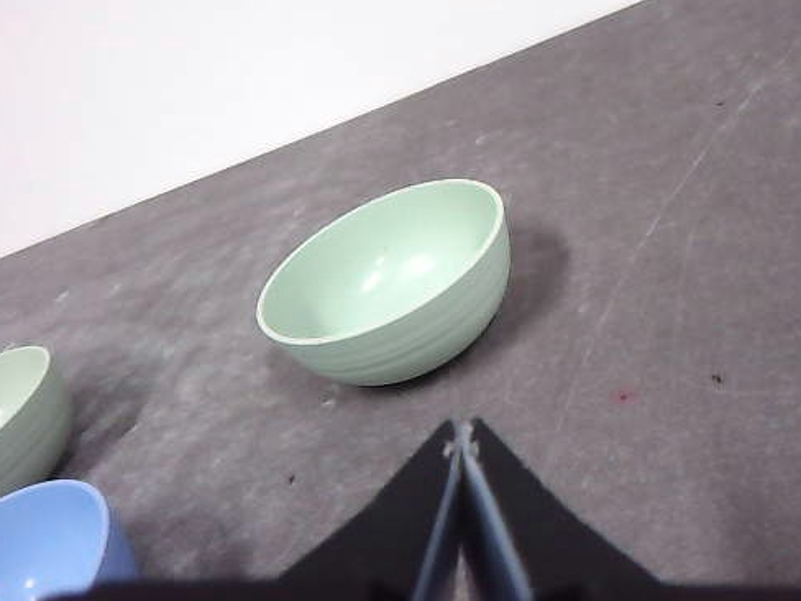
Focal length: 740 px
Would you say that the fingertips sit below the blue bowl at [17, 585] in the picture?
no
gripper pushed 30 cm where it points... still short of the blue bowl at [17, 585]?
no
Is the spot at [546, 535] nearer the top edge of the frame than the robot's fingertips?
no
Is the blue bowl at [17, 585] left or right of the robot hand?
left
